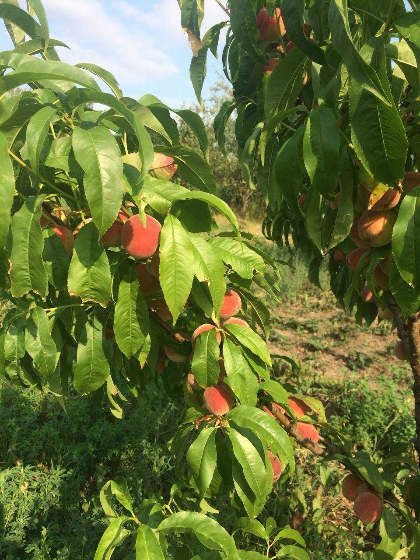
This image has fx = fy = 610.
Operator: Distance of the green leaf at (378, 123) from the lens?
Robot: 25.2 inches
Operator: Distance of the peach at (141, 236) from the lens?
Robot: 28.4 inches
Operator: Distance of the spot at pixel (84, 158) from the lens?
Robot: 24.9 inches
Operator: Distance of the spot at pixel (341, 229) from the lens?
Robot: 30.9 inches
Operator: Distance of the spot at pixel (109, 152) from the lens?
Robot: 25.0 inches
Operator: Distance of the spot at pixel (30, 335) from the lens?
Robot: 30.6 inches
